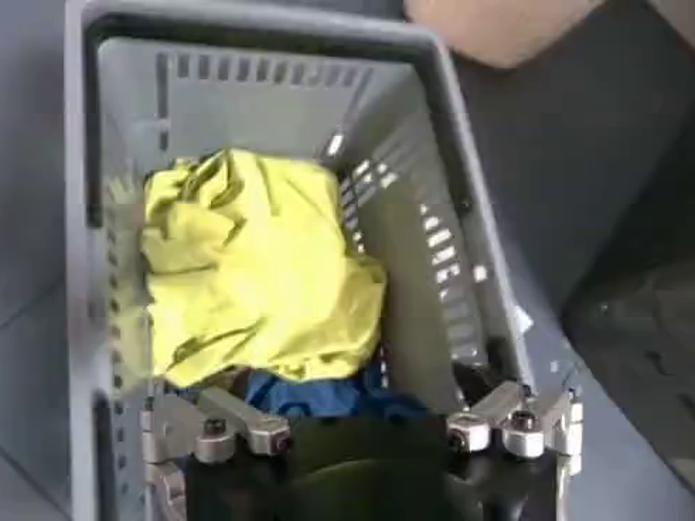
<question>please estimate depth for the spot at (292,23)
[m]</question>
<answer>0.370</answer>
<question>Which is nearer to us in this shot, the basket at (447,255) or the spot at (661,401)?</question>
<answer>basket at (447,255)</answer>
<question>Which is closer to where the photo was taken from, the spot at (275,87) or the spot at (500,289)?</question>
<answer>spot at (500,289)</answer>
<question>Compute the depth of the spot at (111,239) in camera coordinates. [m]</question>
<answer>0.321</answer>
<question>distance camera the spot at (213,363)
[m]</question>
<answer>0.432</answer>
